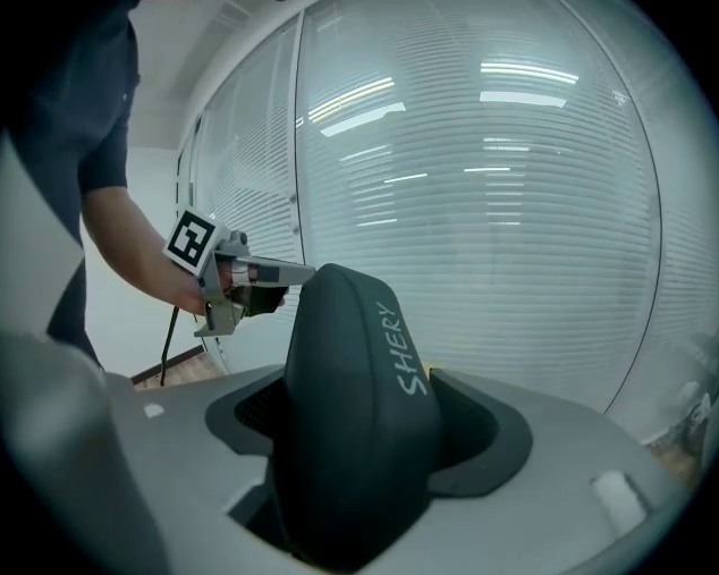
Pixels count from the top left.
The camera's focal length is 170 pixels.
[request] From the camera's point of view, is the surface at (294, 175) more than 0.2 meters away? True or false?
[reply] true
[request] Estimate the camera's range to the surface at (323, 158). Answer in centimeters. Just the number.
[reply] 43.9
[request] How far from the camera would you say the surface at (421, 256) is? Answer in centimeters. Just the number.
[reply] 39.0
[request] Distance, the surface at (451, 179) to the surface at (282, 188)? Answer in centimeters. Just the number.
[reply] 54.7
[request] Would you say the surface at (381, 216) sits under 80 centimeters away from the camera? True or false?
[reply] true
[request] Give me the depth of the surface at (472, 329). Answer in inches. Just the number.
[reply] 14.4
